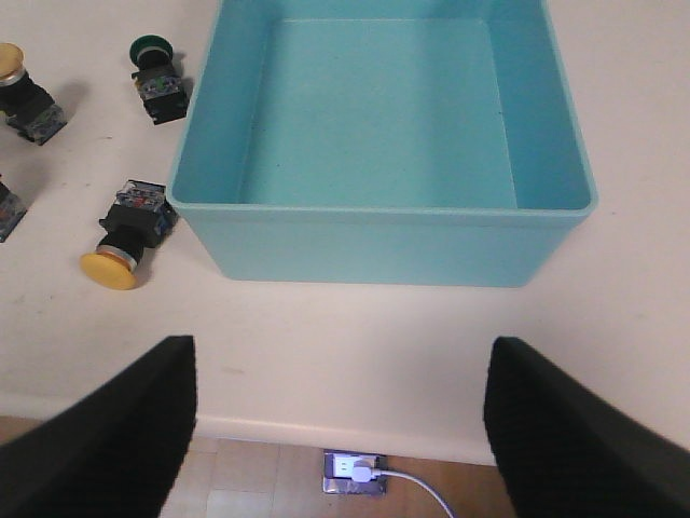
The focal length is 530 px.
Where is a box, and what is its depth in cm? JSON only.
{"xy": [376, 244], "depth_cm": 32.4}
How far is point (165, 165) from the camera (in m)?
0.449
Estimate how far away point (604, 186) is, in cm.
42.2
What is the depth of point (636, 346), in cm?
35.2
